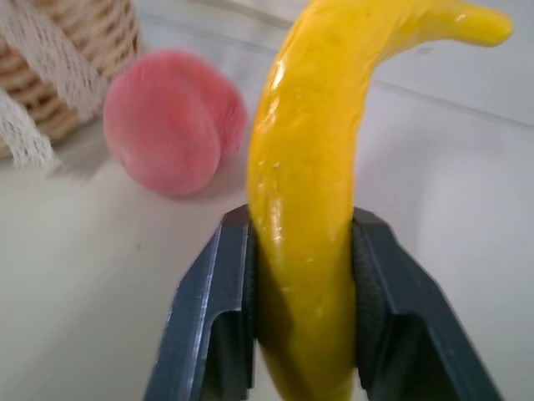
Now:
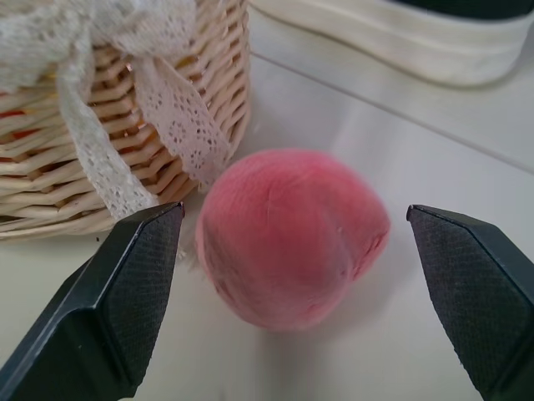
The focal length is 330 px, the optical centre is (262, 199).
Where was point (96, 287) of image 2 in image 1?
on the gripper
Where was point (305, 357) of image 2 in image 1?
[188, 228]
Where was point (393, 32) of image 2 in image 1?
out of view
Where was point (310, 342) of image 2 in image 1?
[192, 219]
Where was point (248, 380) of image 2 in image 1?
[142, 247]
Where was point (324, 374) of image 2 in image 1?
[202, 237]
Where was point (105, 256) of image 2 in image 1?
on the gripper
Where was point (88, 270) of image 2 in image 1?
on the gripper
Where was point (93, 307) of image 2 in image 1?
on the gripper
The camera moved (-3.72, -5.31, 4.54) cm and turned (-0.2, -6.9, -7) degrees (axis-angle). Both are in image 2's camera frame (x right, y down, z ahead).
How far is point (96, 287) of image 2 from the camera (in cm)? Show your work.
In image 1: it moves with the camera, so can't triangulate
Depth ≈ 6.0 cm
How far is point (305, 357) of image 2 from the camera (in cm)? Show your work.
In image 1: (188, 228)
Lens distortion: small
With the camera's turn undone = (188, 228) rotated by (0.2, 6.9, 7) degrees = (226, 220)
Parallax in y = 220 - 357 = -137 px
Pixels from centre = 220 - 199 = 21 px
Depth = (focal length × move down - pixels from centre × move ahead) / parallax = (330 × (-5.31) - 21 × 4.54) / (-137) = (-1752.3 - 95.34) / (-137) = -1847.64 / (-137) = 13.5 cm
